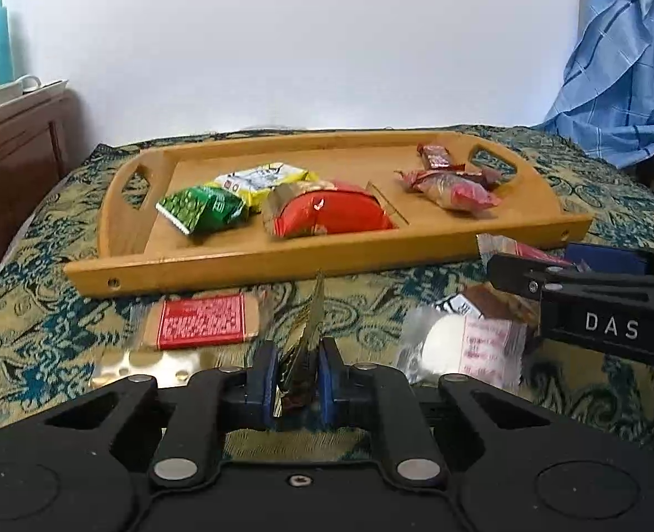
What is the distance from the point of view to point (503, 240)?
0.704 ft

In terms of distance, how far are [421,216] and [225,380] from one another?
24.2 cm

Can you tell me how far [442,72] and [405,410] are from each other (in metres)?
0.735

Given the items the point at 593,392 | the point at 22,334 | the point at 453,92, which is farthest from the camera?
the point at 453,92

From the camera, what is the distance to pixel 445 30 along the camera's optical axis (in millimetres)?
638

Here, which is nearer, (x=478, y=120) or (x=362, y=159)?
(x=362, y=159)

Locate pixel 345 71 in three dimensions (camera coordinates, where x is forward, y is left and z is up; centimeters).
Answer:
(64.5, -3.5, 32.7)

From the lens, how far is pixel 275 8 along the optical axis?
0.565 meters

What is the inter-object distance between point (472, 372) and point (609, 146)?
751 mm

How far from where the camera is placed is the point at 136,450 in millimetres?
72

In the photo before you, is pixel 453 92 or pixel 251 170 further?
pixel 453 92

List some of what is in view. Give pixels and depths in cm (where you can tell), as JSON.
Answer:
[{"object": "red bag", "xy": [330, 216], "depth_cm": 25.0}, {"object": "gold-green snack packet", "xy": [309, 337]}, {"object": "wooden tray", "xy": [302, 260], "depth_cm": 24.1}, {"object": "white wrapped snack", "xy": [462, 349], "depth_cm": 17.9}, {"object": "gold foil pack", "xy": [135, 370]}, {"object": "green pack", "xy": [201, 207], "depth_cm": 26.3}]

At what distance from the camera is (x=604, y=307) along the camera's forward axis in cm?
12.1

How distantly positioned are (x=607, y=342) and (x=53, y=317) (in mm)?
291

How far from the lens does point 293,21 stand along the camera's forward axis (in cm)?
58.3

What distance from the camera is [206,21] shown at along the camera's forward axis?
1.813 ft

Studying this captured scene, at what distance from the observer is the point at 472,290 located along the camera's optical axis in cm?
22.6

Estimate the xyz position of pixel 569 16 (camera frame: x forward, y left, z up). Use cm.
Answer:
(65.9, -53.3, 52.3)
